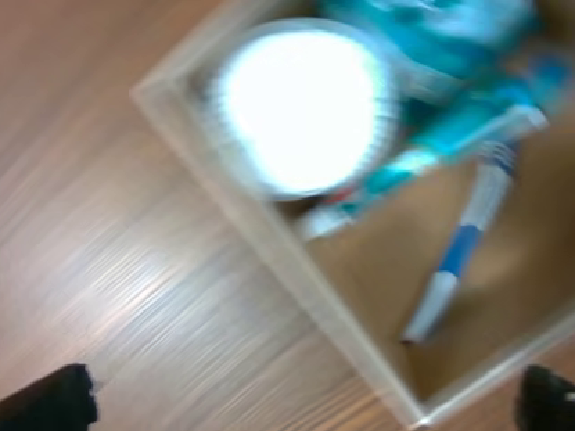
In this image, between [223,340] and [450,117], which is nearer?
[450,117]

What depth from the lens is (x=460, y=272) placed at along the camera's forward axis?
0.273 metres

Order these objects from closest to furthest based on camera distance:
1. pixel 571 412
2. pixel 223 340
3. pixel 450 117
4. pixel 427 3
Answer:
pixel 571 412
pixel 427 3
pixel 450 117
pixel 223 340

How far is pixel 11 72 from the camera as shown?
0.327 metres

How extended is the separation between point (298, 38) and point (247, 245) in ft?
0.460

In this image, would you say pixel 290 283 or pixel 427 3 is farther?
pixel 290 283

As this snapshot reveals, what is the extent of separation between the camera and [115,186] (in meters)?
0.315

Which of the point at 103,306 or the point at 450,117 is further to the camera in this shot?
the point at 103,306

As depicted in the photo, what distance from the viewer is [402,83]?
0.199 meters

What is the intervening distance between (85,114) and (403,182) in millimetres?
221

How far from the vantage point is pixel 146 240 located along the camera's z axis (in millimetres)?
312

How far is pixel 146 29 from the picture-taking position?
30.7cm

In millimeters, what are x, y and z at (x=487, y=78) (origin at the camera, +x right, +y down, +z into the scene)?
(117, -80, 260)

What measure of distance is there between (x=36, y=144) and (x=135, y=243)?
0.331 ft

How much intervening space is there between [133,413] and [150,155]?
182 millimetres

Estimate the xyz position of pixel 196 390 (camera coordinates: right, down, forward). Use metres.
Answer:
(-0.063, 0.120, 0.308)

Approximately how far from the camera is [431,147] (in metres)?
0.262

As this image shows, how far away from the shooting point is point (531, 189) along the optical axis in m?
0.264

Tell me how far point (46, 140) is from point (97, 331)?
14.0 cm

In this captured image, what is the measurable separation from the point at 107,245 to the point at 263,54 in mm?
185

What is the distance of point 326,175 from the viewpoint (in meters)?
0.207

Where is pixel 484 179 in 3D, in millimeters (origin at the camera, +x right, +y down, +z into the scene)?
(120, -22, 269)

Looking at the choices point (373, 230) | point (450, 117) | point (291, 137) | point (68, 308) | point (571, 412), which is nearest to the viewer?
point (571, 412)
